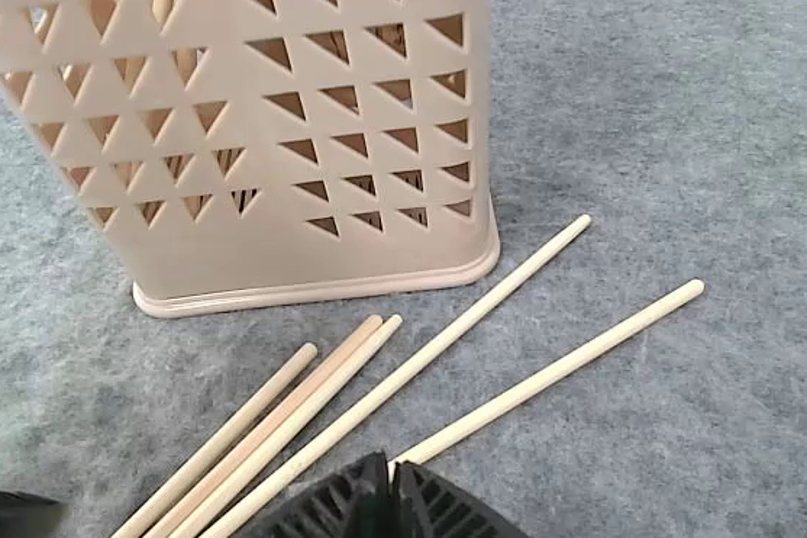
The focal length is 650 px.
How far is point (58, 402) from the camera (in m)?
0.223
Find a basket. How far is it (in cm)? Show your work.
Pixel: (265, 151)
Edge pixels: (48, 157), (487, 157)
Size in the image = 487 - 48 = 439 px
Real size ~ 13.6 cm
Distance = focal length * real size / size in the image = 650 * 13.6 / 439 = 20.1 cm
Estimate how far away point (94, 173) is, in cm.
20.5
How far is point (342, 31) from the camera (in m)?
0.178
